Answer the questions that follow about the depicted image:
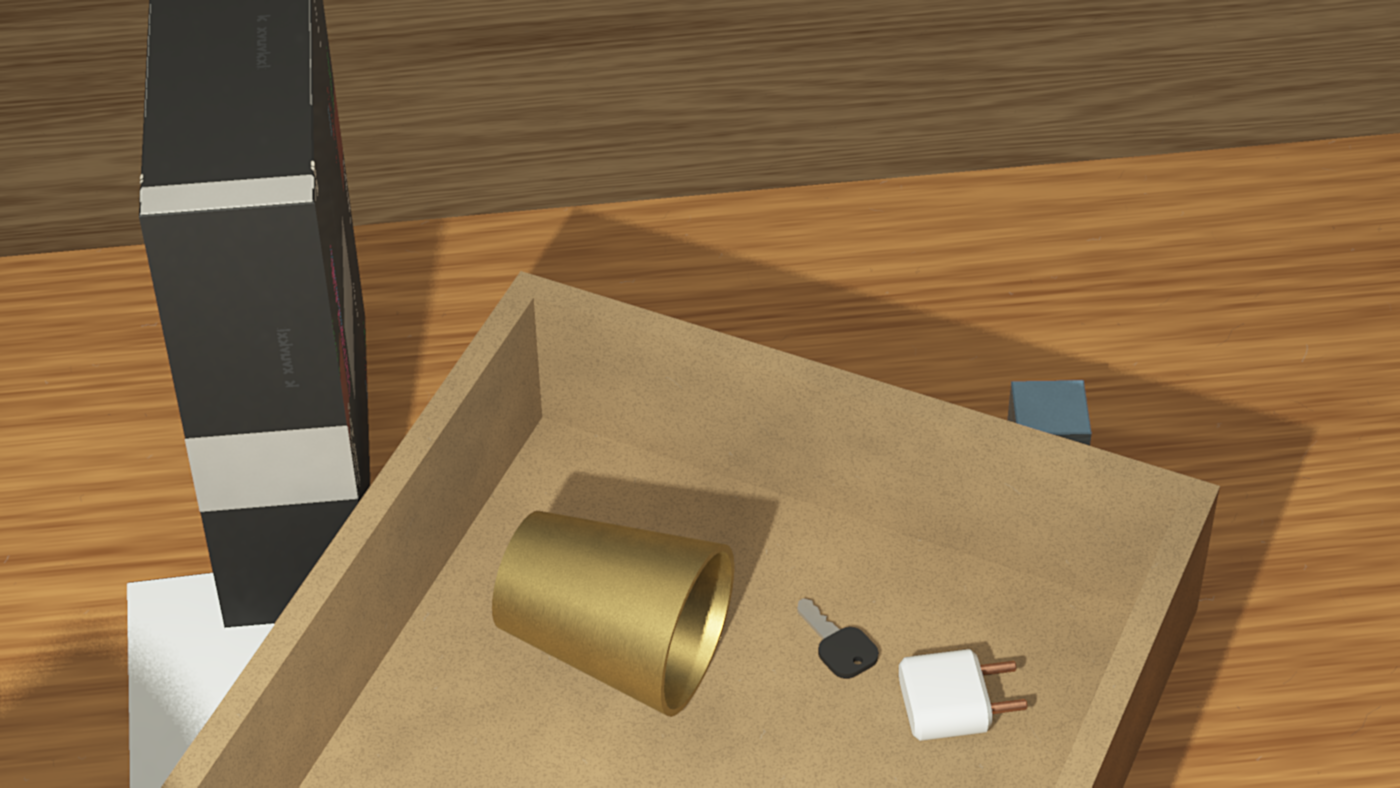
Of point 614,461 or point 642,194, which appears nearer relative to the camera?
point 614,461

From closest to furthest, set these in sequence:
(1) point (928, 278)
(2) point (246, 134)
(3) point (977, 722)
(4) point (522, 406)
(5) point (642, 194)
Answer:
(2) point (246, 134)
(3) point (977, 722)
(4) point (522, 406)
(1) point (928, 278)
(5) point (642, 194)

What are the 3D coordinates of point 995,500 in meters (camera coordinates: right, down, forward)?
(0.118, 0.043, 1.143)

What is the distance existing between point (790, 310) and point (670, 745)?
0.809 ft

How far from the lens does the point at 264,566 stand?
44.31 inches

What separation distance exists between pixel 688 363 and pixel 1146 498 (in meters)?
0.194

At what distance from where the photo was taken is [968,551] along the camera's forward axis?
3.842 ft

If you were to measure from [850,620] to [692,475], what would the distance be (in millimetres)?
101

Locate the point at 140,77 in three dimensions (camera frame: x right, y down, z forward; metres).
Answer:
(-0.529, -0.299, 2.708)

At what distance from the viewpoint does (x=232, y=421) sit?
1.065 metres

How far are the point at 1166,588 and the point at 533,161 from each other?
1613 mm

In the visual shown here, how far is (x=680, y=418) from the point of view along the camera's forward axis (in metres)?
1.190

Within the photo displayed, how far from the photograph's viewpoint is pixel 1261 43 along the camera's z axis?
272.6cm

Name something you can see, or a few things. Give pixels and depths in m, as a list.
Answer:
- box [256, 286]: 1.016 m
- cup [617, 603]: 1.079 m

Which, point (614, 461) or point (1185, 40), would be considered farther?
point (1185, 40)

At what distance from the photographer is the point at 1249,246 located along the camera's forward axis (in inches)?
51.22

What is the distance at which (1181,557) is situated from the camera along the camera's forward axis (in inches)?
42.38

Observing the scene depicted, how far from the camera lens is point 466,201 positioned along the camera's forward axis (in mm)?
2584
